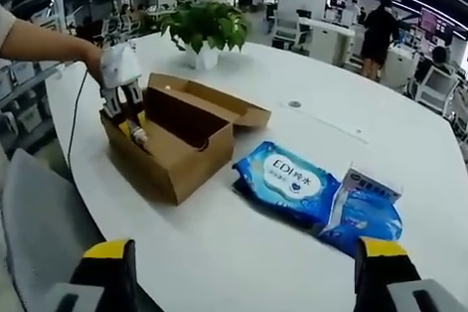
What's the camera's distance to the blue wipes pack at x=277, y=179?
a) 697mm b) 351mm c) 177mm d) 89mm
b)
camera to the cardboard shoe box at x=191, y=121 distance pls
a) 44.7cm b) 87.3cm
a)
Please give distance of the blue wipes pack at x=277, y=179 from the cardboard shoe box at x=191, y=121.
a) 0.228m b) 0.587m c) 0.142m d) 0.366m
a)
